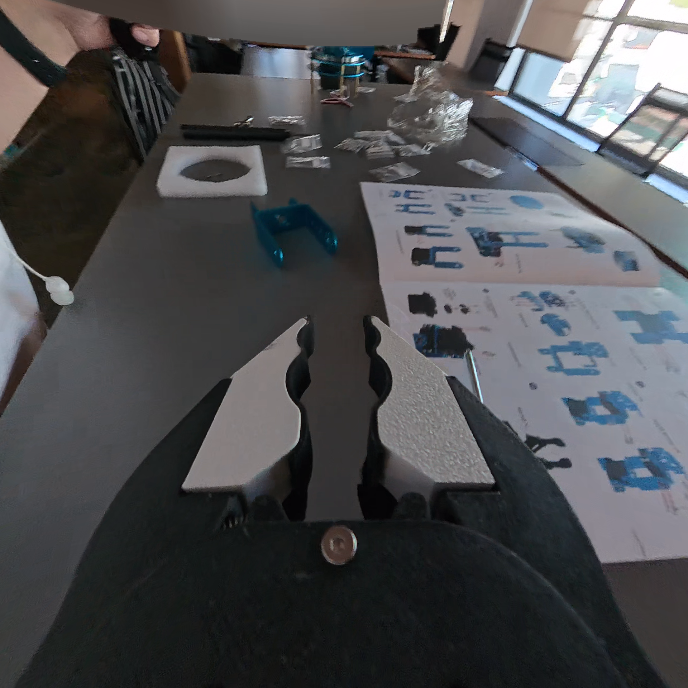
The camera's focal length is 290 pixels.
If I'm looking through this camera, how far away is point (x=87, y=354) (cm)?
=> 19.2 centimetres
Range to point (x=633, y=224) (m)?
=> 0.374 metres
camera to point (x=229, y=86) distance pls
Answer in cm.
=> 63.2 centimetres
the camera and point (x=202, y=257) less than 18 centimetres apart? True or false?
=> false
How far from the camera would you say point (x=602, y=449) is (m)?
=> 0.178 metres
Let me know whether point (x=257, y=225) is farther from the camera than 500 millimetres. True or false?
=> false
